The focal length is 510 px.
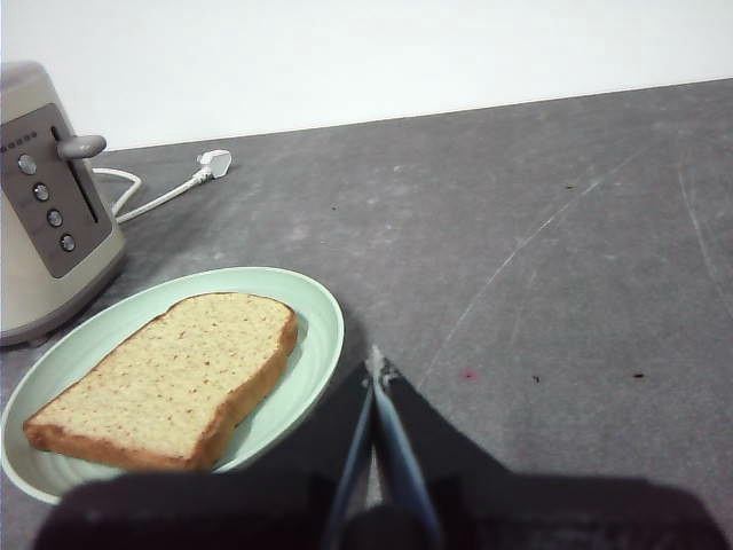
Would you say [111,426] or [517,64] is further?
[517,64]

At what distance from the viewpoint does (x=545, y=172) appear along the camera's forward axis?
0.515 metres

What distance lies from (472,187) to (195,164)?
0.406 meters

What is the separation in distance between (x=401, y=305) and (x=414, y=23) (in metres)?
0.467

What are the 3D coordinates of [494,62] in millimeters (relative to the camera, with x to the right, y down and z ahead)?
(157, -280, 689)

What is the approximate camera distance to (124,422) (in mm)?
275

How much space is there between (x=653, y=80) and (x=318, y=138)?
45.1cm

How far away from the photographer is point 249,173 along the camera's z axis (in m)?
0.655

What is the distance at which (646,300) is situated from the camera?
328mm

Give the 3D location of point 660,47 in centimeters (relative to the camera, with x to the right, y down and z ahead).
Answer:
(35.9, -28.5, 65.3)

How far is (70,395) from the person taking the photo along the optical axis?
29.9 centimetres

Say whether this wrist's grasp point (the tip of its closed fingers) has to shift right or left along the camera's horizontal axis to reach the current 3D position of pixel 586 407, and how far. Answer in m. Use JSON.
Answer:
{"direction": "right", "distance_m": 0.109}

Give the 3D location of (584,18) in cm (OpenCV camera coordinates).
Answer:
(26.1, -31.8, 64.7)

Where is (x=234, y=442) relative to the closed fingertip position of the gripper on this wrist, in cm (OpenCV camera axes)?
(-7.7, 6.6, 14.8)

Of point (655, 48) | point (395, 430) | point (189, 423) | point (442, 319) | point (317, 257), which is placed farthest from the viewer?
point (655, 48)

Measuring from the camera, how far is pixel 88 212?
16.54 inches

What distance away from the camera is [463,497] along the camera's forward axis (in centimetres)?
5.8

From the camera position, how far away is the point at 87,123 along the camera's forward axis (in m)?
0.801

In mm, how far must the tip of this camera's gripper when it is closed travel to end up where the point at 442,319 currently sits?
217

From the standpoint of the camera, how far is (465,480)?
5.8cm

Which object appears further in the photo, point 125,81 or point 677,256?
point 125,81

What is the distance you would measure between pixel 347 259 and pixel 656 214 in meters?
0.250

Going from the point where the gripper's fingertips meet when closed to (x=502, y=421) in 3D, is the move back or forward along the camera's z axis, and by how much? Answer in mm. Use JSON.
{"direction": "forward", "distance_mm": 134}

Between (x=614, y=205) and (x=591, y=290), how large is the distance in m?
0.127

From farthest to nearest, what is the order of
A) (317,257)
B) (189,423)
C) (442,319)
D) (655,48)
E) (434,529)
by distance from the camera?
(655,48) → (317,257) → (442,319) → (189,423) → (434,529)

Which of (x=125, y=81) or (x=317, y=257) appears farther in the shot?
(x=125, y=81)

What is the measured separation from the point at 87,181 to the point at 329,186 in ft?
0.794
